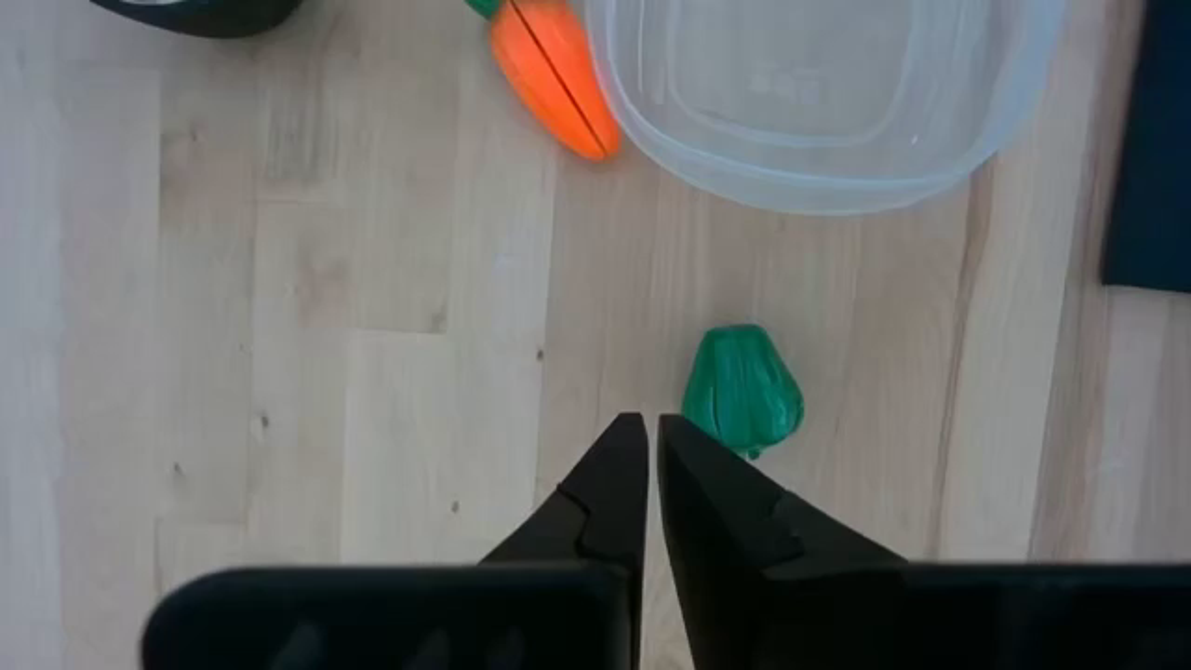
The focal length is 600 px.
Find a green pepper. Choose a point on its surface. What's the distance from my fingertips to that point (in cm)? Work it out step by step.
Where the fingertips would meet: pixel (656, 446), depth ≈ 11.0 cm
Green pepper: pixel (741, 401), depth ≈ 24.8 cm
Forward = object depth - fingertip depth = 24.8 - 11.0 = 13.8 cm
Right of the fingertips ≈ 4.8 cm
Down from the fingertips ≈ 0.6 cm
Total distance = √(forward² + right² + down²) = √(13.8² + 4.8² + 0.6²) = 14.6 cm
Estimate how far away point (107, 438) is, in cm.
29.3
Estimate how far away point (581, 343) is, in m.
0.281
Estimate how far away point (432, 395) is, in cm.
28.6
